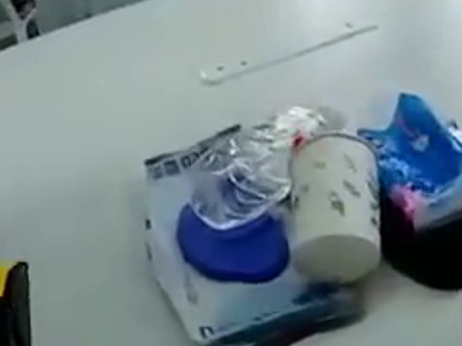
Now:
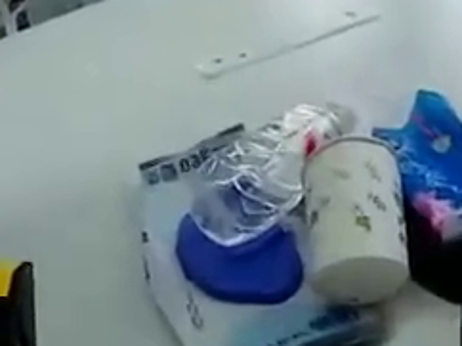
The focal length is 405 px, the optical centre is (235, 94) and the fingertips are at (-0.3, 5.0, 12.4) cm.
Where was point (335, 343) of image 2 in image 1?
[312, 316]
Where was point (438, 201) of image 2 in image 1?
[411, 192]
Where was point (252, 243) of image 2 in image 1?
[244, 228]
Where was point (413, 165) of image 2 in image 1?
[392, 161]
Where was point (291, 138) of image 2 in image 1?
[281, 136]
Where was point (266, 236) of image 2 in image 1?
[256, 222]
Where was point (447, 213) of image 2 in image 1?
[418, 202]
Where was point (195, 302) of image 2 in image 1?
[191, 281]
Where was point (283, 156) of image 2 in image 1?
[274, 152]
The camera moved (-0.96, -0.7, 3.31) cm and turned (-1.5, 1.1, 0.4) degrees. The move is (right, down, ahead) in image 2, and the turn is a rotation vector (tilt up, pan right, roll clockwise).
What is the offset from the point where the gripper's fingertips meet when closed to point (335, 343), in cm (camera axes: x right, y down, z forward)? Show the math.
In image 1: (312, 316)
Lens distortion: too large to triangulate
Depth by eye ≈ 18.3 cm
Right of the camera ≈ 5.3 cm
Down from the camera ≈ 13.3 cm
Offset = (right, down, depth) − fingertips = (5.3, 13.3, 18.3) − (-0.3, 5.0, 12.4) = (5.6, 8.3, 5.9) cm
Between the fingers? no
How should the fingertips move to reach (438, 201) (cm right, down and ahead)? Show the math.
In image 1: (411, 192)
Lens distortion: too large to triangulate
Depth by eye ≈ 22.3 cm
Right of the camera ≈ 12.6 cm
Down from the camera ≈ 6.6 cm
Offset = (right, down, depth) − fingertips = (12.6, 6.6, 22.3) − (-0.3, 5.0, 12.4) = (12.9, 1.6, 9.9) cm
Between the fingers? no
